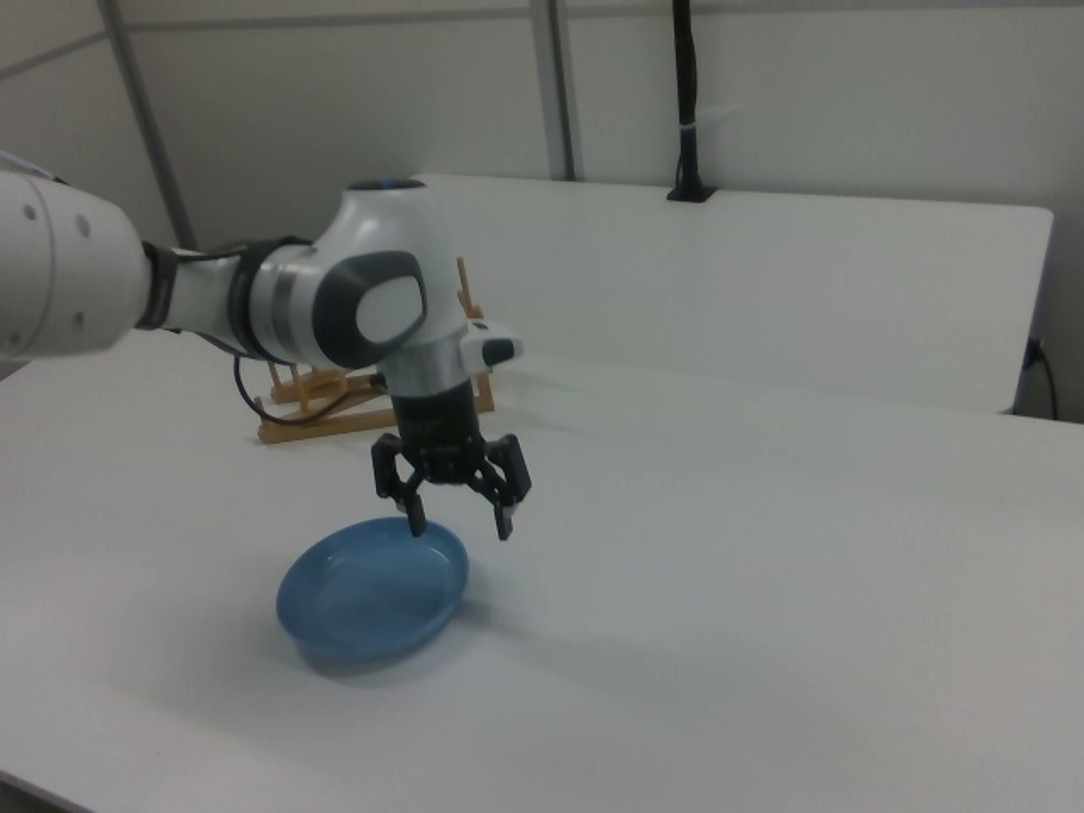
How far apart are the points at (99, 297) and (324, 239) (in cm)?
22.8
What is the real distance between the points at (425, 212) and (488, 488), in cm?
26.1
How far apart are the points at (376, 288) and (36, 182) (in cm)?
25.6
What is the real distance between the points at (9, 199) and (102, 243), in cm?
5.4
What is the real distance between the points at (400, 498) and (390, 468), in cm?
3.1
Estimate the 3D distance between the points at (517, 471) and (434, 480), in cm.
8.2
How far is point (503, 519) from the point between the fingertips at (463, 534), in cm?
5.5
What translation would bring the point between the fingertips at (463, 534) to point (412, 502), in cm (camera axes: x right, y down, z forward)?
-4.9, -3.1, -0.3
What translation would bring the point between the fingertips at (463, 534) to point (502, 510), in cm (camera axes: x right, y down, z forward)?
3.9, -2.7, -3.7
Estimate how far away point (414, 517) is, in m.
0.995
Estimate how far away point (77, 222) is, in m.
0.594
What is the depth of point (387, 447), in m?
0.972
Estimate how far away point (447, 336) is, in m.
0.877
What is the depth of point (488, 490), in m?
0.947
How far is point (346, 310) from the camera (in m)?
0.772
